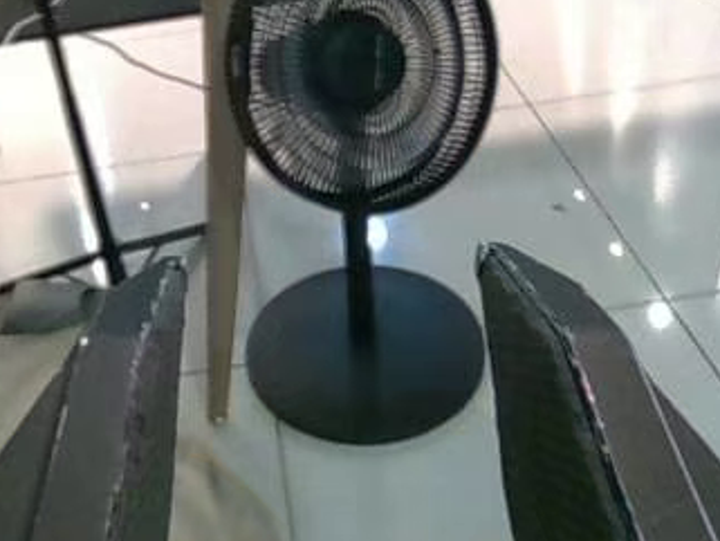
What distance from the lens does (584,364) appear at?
0.281 feet

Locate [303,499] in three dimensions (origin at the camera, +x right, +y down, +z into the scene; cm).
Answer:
(-6.4, 24.7, 103.3)

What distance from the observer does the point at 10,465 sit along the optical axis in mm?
77

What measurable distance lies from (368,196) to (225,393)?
339 mm

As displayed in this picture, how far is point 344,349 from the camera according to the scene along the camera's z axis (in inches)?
46.14

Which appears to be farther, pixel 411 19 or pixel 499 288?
pixel 411 19

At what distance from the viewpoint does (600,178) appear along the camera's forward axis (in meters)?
1.45

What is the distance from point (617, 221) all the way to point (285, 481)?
0.63 metres

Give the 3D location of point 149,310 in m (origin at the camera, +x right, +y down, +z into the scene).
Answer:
(-0.023, 0.004, 0.098)

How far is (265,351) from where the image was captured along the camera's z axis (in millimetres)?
1185

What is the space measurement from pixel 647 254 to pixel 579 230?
9.8 cm

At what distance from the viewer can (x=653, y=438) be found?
8.0 centimetres

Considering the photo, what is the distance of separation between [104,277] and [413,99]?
0.57m

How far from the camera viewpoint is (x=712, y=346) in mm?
1168

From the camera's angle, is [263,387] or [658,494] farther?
[263,387]

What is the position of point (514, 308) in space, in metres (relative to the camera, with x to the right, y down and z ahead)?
(0.016, 0.004, 0.100)

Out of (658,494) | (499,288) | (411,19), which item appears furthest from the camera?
(411,19)

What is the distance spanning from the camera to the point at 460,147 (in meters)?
0.93

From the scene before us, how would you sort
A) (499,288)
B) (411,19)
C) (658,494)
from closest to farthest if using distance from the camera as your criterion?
1. (658,494)
2. (499,288)
3. (411,19)

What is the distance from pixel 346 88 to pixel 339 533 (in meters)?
0.46

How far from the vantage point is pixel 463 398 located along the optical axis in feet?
3.65

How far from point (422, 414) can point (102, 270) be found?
493 mm
